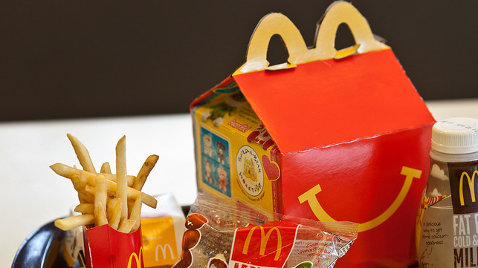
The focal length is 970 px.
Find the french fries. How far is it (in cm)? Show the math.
Pixel: (105, 191)
Edge pixels: (50, 168), (154, 207)
Span in the image = sqrt((154 - 50)^2 + (207 - 168)^2) = 111 px
Real span ≈ 8.2 cm
Depth = focal length * real span / span in the image = 970 * 8.2 / 111 = 71.7 cm
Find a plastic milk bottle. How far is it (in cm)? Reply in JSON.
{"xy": [462, 213], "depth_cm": 74.9}
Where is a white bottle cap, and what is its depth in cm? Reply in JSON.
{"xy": [459, 136], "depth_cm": 73.8}
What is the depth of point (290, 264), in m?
0.750
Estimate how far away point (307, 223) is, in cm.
76.9
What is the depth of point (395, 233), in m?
0.821
